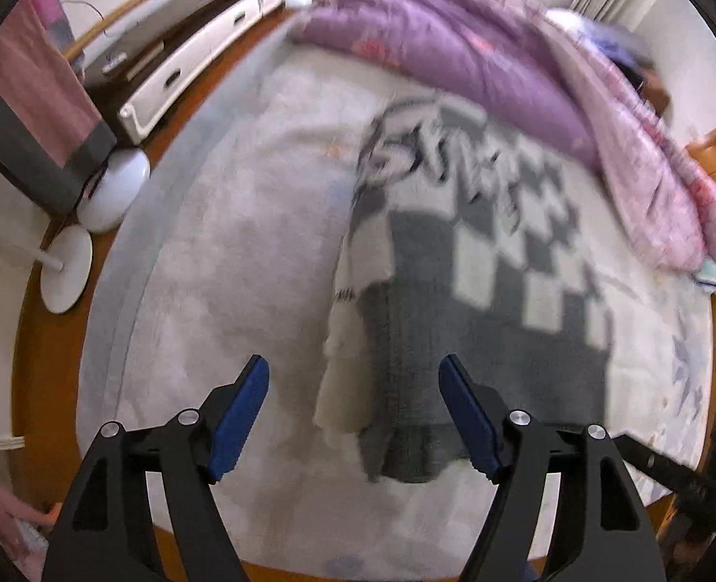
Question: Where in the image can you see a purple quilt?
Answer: [472, 53]

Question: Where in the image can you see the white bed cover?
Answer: [239, 272]

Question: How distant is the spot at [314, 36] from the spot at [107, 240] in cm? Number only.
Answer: 109.2

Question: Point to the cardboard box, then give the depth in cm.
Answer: not in the image

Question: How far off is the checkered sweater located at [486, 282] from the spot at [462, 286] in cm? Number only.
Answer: 2.0

